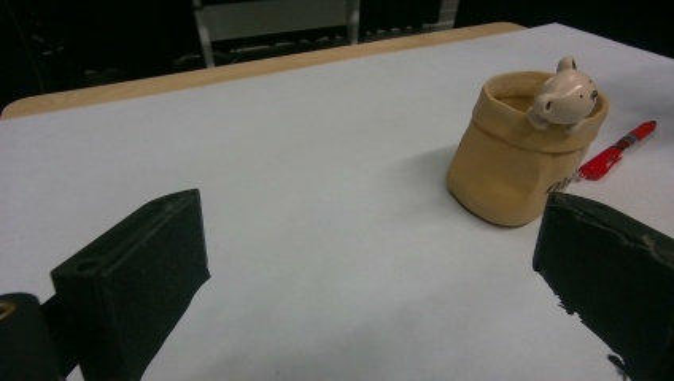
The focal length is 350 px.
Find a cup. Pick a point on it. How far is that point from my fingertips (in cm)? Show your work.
Where the fingertips would meet: at (366, 213), depth ≈ 11.4 cm
Cup: at (515, 150), depth ≈ 19.8 cm
Ahead = object depth - fingertip depth = 19.8 - 11.4 = 8.4 cm
Right of the fingertips ≈ 9.3 cm
Down from the fingertips ≈ -3.1 cm
Total distance = √(ahead² + right² + down²) = √(8.4² + 9.3² + (-3.1)²) = 12.9 cm
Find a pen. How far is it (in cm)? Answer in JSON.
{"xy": [617, 150], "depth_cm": 28.9}
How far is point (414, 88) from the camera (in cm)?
38.9
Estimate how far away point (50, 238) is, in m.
0.216
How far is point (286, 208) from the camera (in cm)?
24.1
